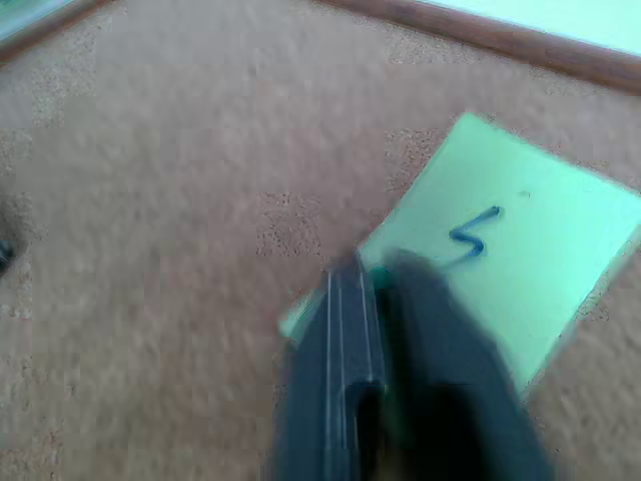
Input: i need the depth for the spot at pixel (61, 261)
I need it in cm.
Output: 11.9
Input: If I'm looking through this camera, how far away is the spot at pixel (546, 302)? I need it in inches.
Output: 3.8
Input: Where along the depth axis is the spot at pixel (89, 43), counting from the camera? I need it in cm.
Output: 18.7
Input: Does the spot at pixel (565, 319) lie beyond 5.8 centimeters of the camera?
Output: yes
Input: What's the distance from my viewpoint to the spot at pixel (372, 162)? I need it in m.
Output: 0.128
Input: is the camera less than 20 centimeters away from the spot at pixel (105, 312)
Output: yes
